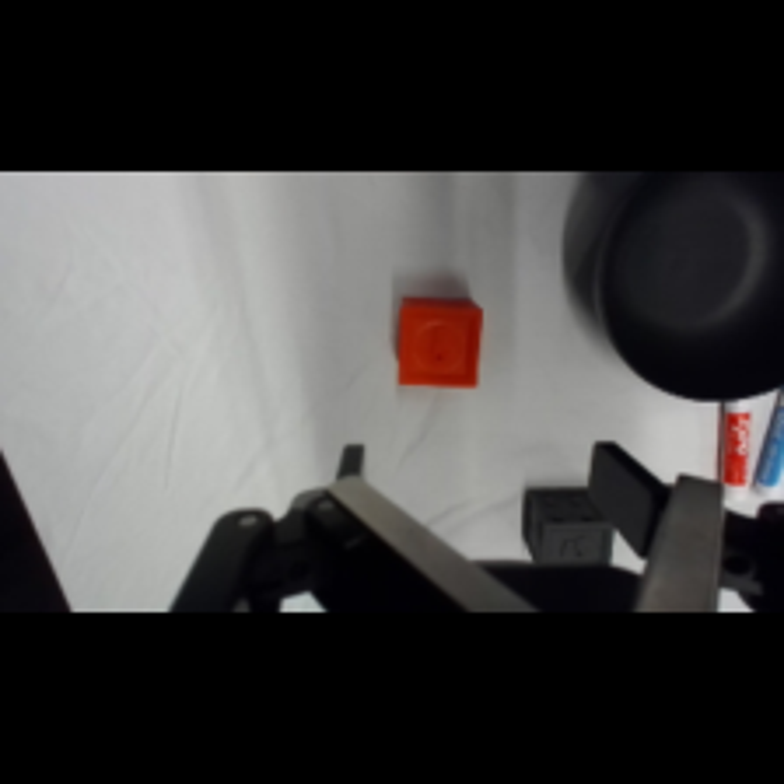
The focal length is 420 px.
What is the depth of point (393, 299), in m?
0.33
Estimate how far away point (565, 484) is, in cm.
37.6
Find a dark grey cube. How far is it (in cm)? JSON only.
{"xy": [565, 523], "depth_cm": 33.9}
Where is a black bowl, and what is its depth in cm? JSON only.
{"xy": [687, 281], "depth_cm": 31.8}
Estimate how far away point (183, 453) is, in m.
0.38
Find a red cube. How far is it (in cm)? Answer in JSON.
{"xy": [439, 341], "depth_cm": 29.2}
